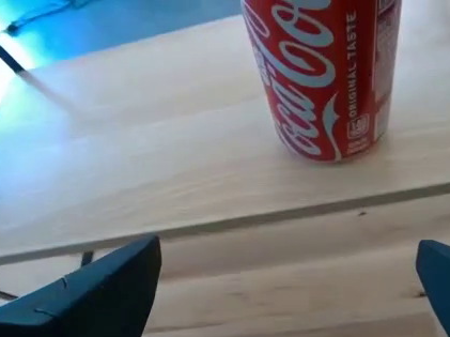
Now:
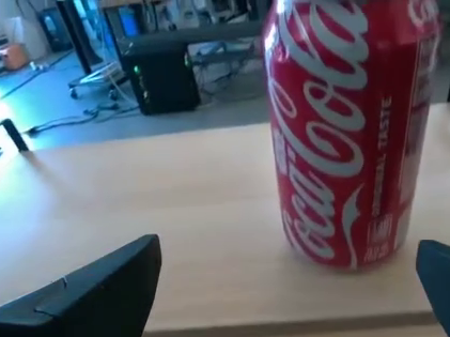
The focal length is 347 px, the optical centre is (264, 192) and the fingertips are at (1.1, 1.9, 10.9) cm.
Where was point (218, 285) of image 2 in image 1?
[223, 185]
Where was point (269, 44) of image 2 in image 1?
out of view
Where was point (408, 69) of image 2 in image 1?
out of view
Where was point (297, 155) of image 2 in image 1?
[276, 70]
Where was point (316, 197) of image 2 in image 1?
[298, 105]
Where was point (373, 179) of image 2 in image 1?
[346, 86]
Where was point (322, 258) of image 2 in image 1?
[310, 154]
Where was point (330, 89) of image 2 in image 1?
[297, 11]
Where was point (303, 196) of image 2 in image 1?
[286, 105]
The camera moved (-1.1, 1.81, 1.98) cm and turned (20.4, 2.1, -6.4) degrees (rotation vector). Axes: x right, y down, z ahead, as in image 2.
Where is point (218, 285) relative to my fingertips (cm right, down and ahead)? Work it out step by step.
Same point in image 1: (223, 185)
Lens distortion: small
With the camera's turn undone = (223, 185) rotated by (-20.4, -2.1, 6.4) degrees = (201, 307)
Disparity in y = 307 - 285 = 22 px
Pixels from centre = 307 - 192 = 115 px
Depth = (focal length * move down - pixels from centre * move ahead) / disparity = (347 * 1.81 - 115 * 1.98) / 22 = (628.07 - 227.7) / 22 = 400.37 / 22 = 18.2 cm
Right of the camera = (x - centre x) * depth / focal length = (218 - 264) * 18.2 / 347 = -2.4 cm
Down from the camera = (y - centre y) * depth / focal length = (285 - 192) * 18.2 / 347 = 4.9 cm
From the fingertips = (right, down, depth) - fingertips = (-2.4, 4.9, 18.2) - (1.1, 1.9, 10.9) = (-3.5, 3.0, 7.3) cm
Between the fingers? no
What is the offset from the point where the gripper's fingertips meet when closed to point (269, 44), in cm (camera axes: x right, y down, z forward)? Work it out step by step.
Same point in image 1: out of view, so can't triangulate
Depth ≈ 12.0 cm
Right of the camera = (x - centre x) * depth / focal length = (269 - 264) * 12.0 / 347 = 0.2 cm
Down from the camera = (y - centre y) * depth / focal length = (44 - 192) * 12.0 / 347 = -5.1 cm
From the fingertips = (right, down, depth) - fingertips = (0.2, -5.1, 12.0) - (1.1, 1.9, 10.9) = (-0.9, -7.0, 1.1) cm
Between the fingers? no
